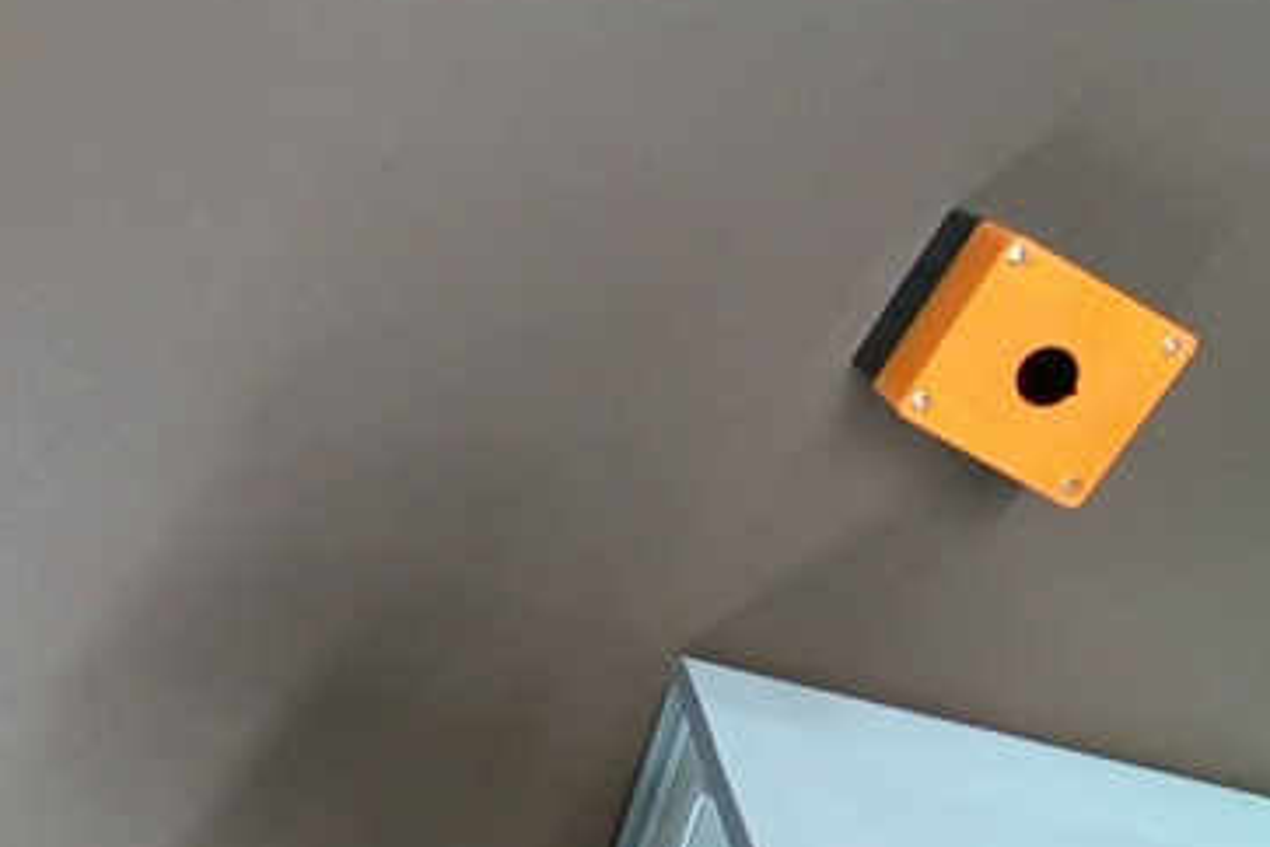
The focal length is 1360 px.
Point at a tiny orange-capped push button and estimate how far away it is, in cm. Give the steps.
Pixel: (1016, 355)
Edges: (899, 288), (1137, 429)
Size in the image = √((1137 - 899)² + (429 - 288)²) = 277 px
Real size ≈ 9.8 cm
Distance = focal length · real size / size in the image = 1360 · 9.8 / 277 = 48.1 cm
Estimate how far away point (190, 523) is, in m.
0.553
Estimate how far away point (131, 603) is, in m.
0.564
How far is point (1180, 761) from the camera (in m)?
0.578
